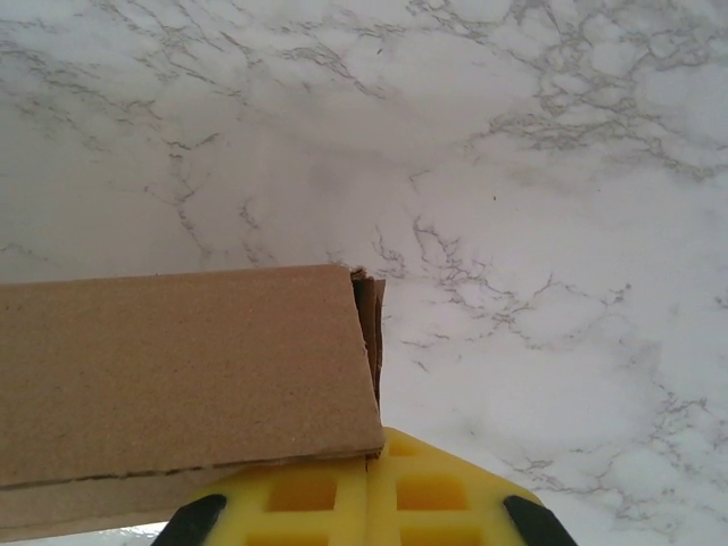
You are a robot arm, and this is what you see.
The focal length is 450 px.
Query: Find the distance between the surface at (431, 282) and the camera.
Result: 27.1 centimetres
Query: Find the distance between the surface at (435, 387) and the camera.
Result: 26.9 centimetres
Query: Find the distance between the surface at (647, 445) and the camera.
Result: 28.6 centimetres
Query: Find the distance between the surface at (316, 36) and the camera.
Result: 26.6 centimetres
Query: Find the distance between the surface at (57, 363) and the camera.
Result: 8.0 centimetres
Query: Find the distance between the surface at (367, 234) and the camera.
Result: 26.7 centimetres
